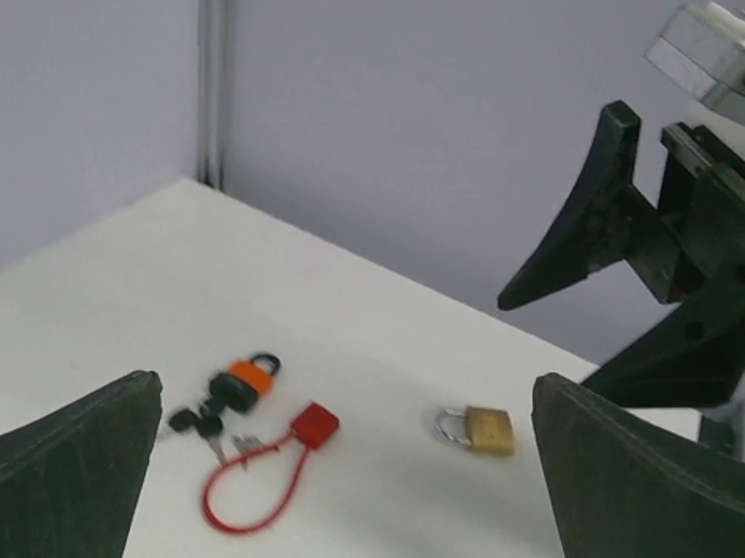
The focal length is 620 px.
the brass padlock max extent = 69 mm.
